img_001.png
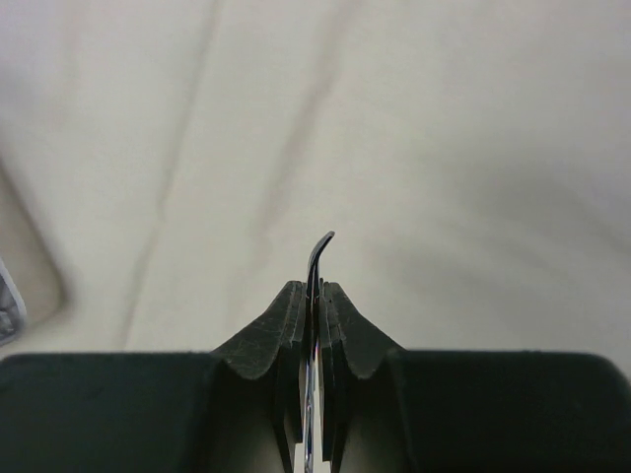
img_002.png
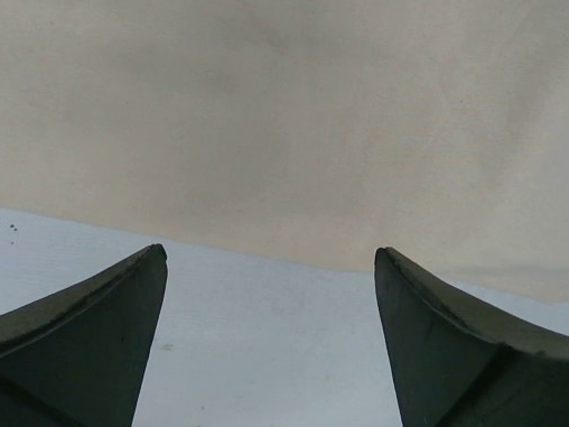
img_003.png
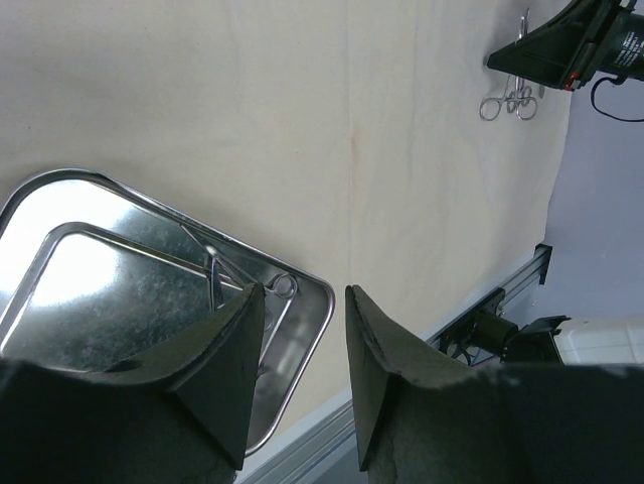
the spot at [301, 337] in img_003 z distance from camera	35 cm
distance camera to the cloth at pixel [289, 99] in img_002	24 cm
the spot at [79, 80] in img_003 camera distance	21 cm
